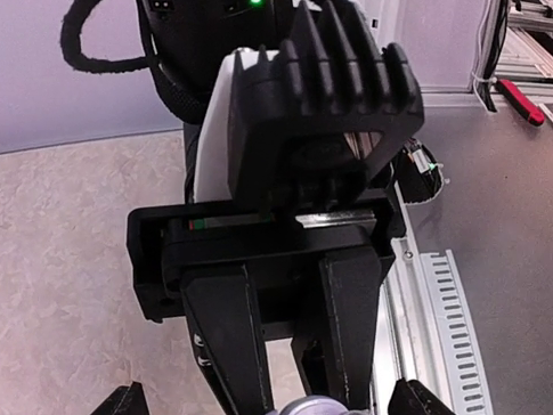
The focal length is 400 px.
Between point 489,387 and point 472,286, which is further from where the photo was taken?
point 472,286

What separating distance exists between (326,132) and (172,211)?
78mm

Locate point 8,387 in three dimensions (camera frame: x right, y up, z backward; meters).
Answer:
(-0.289, -0.197, -0.340)

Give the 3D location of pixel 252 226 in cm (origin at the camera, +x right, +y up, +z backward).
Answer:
(-0.8, -0.6, -13.1)

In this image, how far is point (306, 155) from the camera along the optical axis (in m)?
0.079

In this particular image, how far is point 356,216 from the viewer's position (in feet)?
0.477

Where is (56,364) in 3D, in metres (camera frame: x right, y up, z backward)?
(-0.232, -0.167, -0.361)

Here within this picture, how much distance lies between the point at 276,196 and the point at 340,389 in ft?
0.193

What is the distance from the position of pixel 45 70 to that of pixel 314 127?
70.8 centimetres

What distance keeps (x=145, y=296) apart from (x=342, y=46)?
0.114 m

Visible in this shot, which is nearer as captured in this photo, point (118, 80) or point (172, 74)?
point (172, 74)

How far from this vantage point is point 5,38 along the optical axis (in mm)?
539

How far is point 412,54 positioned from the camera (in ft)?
1.967

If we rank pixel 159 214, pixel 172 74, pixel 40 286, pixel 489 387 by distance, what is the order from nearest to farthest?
pixel 159 214
pixel 172 74
pixel 489 387
pixel 40 286

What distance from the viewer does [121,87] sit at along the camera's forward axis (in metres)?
0.638

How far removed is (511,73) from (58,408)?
90.0 centimetres

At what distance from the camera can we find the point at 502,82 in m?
0.621

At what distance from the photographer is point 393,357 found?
1.156ft

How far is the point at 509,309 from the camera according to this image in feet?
1.208

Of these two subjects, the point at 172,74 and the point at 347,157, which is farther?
the point at 172,74

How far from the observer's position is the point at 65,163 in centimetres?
58.3

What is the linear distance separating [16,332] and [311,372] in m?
0.407

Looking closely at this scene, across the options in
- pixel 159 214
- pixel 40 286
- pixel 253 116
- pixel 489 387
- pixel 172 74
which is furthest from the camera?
pixel 40 286
